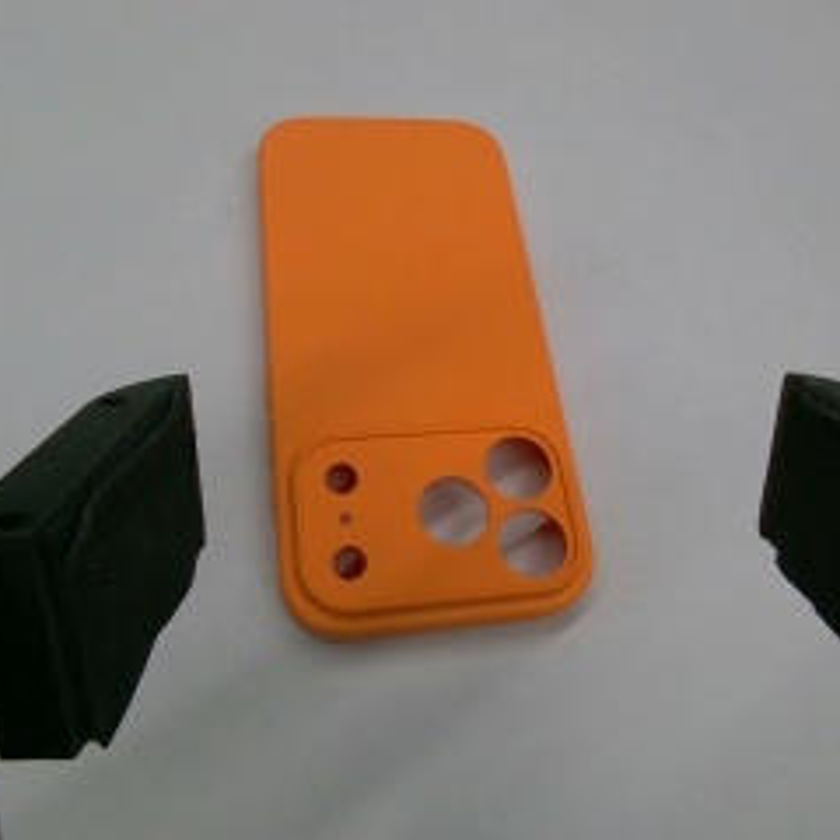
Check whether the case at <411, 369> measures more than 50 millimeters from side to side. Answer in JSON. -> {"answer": true}
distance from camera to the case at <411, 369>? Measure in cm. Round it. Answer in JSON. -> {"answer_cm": 20}
